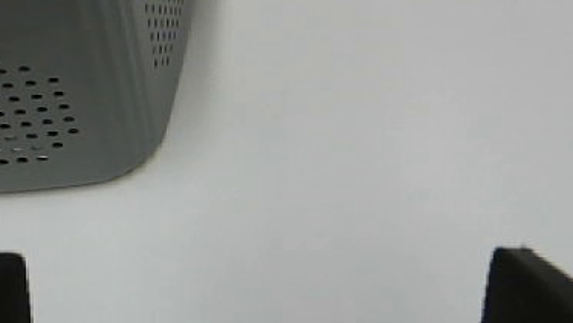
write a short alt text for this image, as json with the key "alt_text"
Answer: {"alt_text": "corner of a grey plastic basket with small holes on a plain white surface, with dark gripper tips at the lower edges"}
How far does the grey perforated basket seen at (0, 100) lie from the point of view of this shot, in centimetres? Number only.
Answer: 35.4
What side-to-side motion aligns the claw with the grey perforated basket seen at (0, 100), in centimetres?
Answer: left by 11.6
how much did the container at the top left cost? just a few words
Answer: can't tell from the photo
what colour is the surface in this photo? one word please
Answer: white
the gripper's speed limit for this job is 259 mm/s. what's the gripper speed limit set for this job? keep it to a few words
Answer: 259 mm/s
